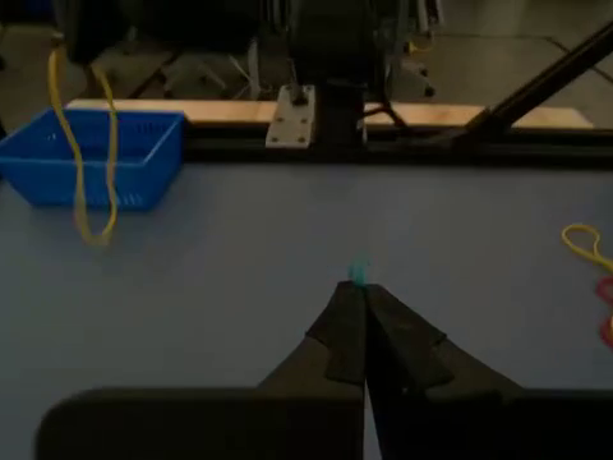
Prompt: How much more distant than point (x=45, y=316) is point (x=439, y=206)?
Response: about 93 millimetres

Prompt: How much more distant than point (x=30, y=84) is point (x=30, y=19)?
Response: about 723 millimetres

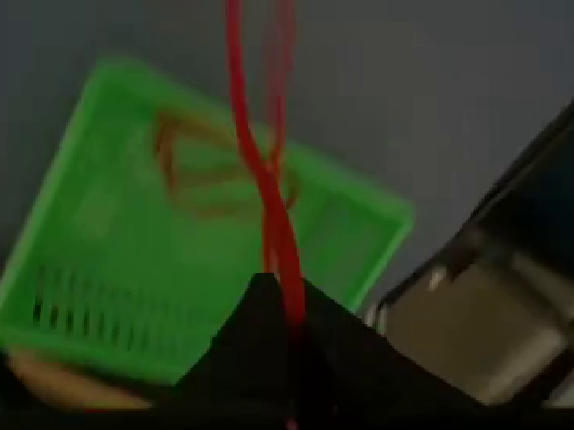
Prompt: How much more distant than point (x=381, y=119) is point (x=411, y=283)?
Response: about 57 millimetres

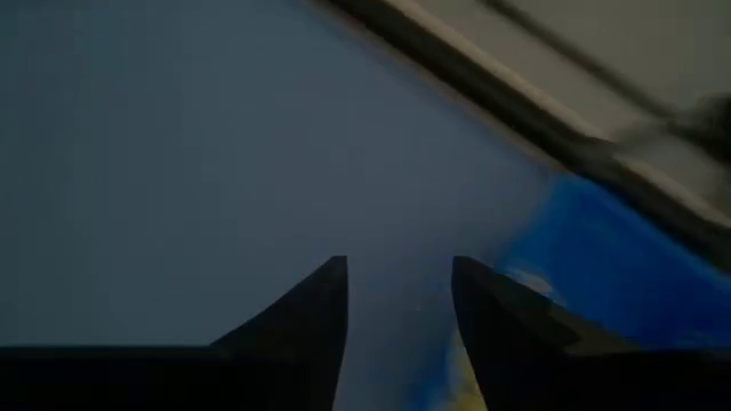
Prompt: How much more distant than point (x=152, y=82) is point (x=701, y=140)?
Response: about 42 millimetres

